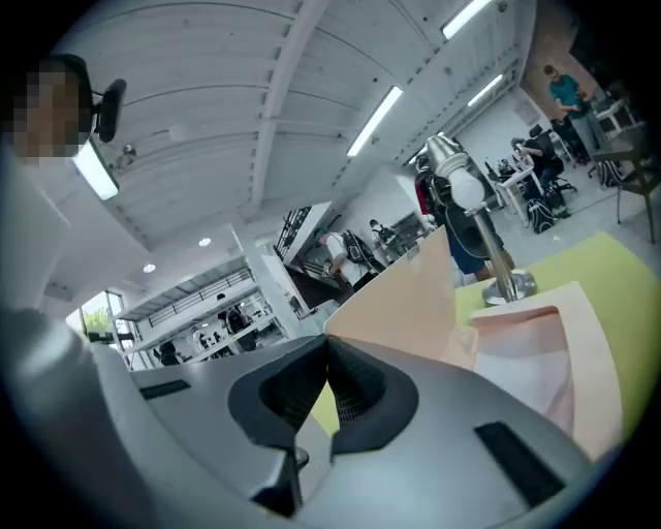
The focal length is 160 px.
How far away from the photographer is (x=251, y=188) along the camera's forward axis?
7.226 feet

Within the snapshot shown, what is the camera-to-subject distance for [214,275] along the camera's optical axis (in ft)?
5.76

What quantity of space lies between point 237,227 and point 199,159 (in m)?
1.18

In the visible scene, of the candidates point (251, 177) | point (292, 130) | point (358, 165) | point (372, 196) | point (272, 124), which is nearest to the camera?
point (272, 124)

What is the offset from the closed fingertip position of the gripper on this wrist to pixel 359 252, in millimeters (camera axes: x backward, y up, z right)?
(-1567, 143, 315)

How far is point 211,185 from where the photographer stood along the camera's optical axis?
1.65 m

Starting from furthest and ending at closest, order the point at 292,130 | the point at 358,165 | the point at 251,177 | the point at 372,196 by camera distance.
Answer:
the point at 372,196
the point at 358,165
the point at 251,177
the point at 292,130

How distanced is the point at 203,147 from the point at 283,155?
1098 millimetres

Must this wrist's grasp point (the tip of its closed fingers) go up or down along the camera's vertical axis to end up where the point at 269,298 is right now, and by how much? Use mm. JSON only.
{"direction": "down", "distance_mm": 474}

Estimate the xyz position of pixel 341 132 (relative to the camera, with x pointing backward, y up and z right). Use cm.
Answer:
(-207.9, 205.2, 15.6)

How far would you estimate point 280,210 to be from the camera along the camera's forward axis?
2.89 m

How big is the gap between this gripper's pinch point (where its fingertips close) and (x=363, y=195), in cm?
486.3

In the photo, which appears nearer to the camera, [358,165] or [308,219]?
[358,165]

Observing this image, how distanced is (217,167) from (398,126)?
3336mm

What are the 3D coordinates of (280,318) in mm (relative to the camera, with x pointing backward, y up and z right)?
(-2041, -807, -714)

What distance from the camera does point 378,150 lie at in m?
3.00

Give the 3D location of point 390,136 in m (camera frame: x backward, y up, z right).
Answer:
(-2.708, 2.666, 1.273)

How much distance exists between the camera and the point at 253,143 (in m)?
1.51

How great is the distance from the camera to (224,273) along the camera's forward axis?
6.318ft

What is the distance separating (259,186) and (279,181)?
484 millimetres

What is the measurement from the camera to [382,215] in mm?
4240

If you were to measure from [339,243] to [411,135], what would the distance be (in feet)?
11.86

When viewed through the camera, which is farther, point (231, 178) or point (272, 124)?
point (231, 178)

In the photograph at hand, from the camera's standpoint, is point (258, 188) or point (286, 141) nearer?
point (286, 141)

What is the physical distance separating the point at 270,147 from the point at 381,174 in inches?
127.41

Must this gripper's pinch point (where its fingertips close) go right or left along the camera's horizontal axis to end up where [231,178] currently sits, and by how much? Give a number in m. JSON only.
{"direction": "left", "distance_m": 1.366}

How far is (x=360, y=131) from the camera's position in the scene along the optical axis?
1789 mm
